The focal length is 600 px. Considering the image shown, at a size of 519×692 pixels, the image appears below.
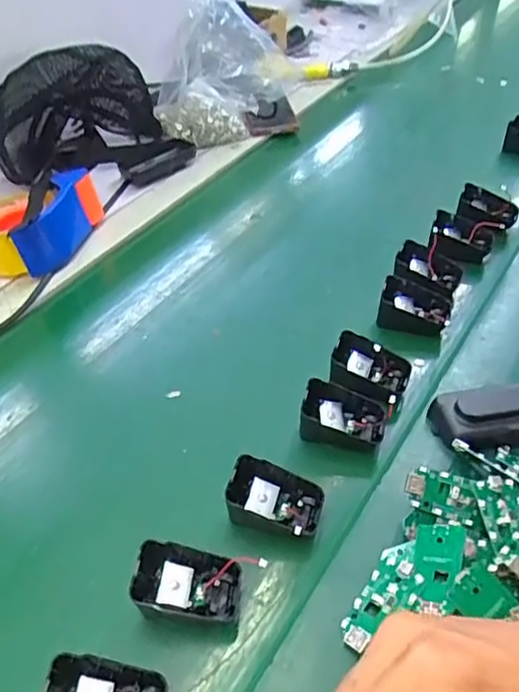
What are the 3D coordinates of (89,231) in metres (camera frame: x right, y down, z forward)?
(-0.203, -0.137, 0.715)

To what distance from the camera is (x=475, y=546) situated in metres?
0.401

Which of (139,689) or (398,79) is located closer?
(139,689)

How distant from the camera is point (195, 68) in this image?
0.869 meters

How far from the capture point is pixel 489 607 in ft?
1.214

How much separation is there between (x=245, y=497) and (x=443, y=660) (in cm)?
24.4

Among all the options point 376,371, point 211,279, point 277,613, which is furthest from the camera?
point 211,279

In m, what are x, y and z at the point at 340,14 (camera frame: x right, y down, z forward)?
(0.176, -0.720, 1.319)

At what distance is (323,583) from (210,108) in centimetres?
69.9

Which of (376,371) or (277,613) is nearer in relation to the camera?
(277,613)

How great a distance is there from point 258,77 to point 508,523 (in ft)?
2.225

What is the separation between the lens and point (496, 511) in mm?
412

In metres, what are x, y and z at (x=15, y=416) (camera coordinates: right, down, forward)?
(-0.218, 0.063, 0.532)

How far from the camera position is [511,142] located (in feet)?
2.816

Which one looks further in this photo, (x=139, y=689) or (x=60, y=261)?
(x=60, y=261)

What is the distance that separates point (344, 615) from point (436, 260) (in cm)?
38.6

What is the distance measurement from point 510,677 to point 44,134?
888 mm

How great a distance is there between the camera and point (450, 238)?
2.195ft

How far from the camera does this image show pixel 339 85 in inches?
42.60

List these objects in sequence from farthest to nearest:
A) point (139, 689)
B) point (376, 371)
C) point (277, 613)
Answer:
point (376, 371) > point (277, 613) > point (139, 689)

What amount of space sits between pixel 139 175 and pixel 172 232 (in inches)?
3.55

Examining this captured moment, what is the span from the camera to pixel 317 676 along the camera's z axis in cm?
36.7

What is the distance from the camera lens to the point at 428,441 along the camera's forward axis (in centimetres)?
49.1
